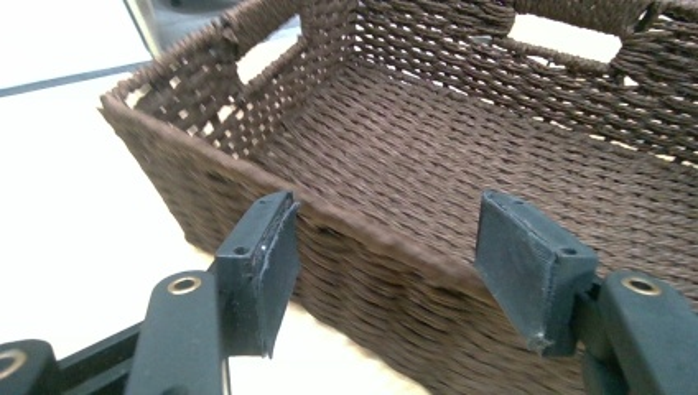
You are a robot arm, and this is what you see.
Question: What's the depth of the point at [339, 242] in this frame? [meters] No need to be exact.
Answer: Depth: 0.15m.

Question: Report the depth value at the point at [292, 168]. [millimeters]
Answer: Depth: 292mm.

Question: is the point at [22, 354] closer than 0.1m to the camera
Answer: yes

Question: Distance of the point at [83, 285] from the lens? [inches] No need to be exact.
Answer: Close to 9in.

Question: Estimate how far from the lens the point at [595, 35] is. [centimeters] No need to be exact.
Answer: 44cm or so.

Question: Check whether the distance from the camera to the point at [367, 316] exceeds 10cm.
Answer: yes

